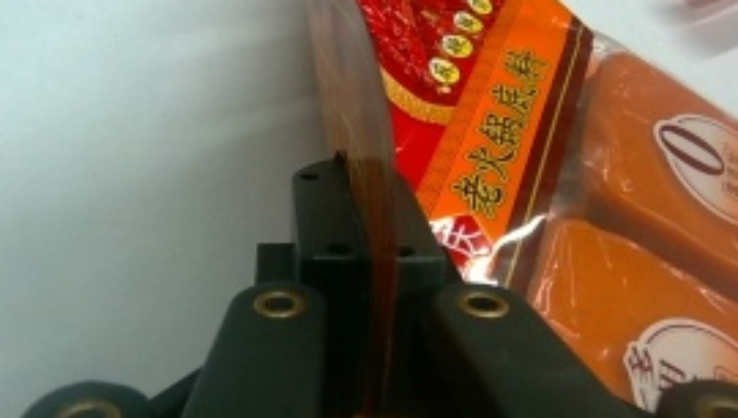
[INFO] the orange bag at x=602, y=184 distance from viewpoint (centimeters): 14.4
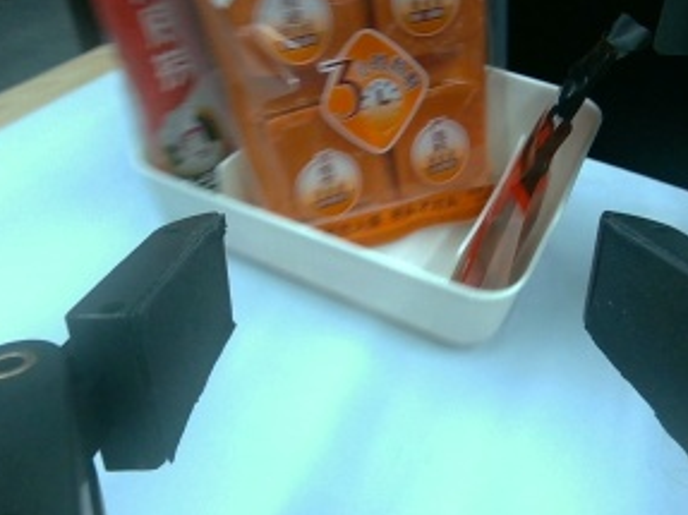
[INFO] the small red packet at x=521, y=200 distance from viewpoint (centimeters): 24.6
